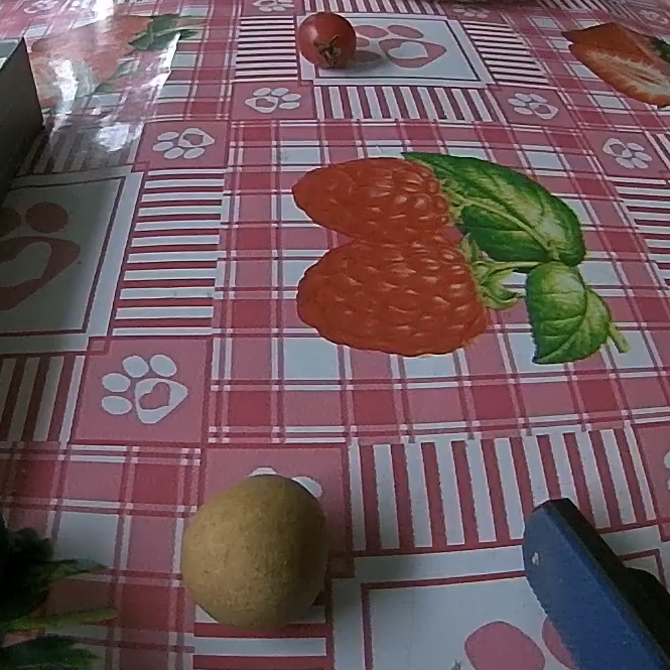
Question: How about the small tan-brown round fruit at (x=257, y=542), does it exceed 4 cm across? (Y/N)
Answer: N

